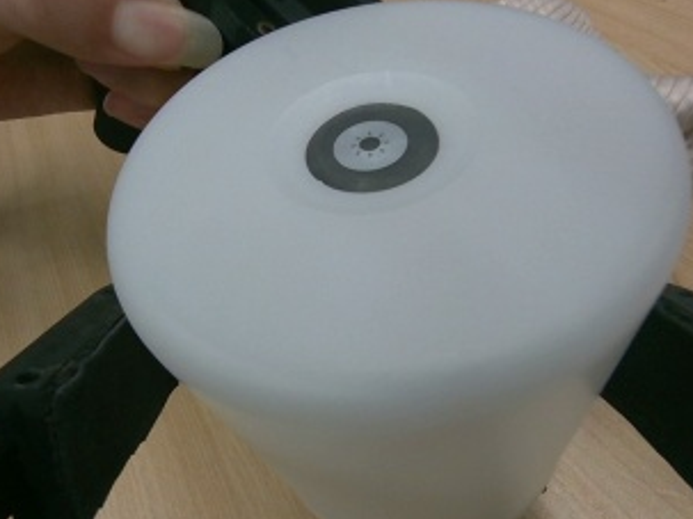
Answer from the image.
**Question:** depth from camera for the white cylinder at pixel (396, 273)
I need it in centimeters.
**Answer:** 5.1

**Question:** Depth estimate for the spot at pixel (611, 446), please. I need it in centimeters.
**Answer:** 15.1

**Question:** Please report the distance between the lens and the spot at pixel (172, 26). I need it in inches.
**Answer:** 4.3

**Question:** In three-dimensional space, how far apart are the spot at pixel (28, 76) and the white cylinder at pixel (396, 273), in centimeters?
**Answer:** 18.1

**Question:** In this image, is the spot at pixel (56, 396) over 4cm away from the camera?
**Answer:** yes

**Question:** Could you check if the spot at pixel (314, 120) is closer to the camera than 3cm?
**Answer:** no

